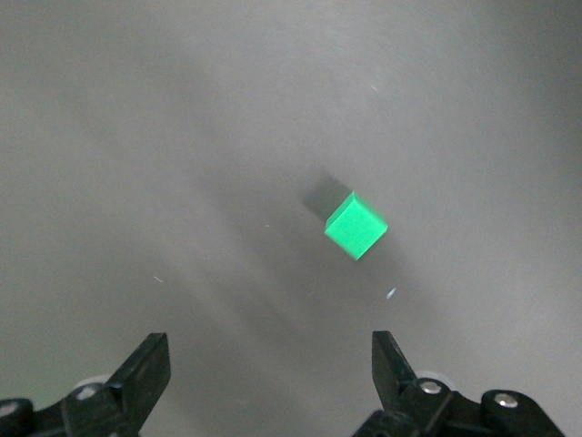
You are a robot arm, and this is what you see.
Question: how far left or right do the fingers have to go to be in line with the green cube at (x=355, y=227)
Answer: 5.8 centimeters to the right

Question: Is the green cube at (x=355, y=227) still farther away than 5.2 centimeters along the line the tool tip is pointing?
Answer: yes

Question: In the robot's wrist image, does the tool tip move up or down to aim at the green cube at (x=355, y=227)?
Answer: up

